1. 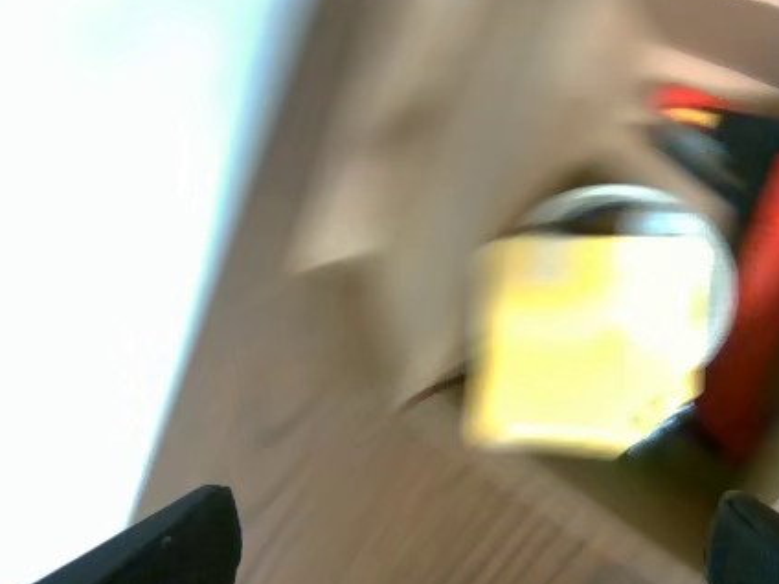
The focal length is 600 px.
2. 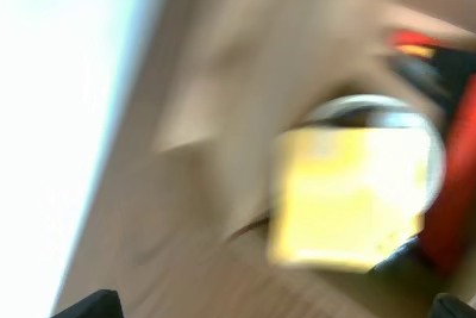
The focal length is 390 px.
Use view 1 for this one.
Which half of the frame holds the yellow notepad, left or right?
right
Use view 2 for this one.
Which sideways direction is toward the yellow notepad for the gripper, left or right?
right
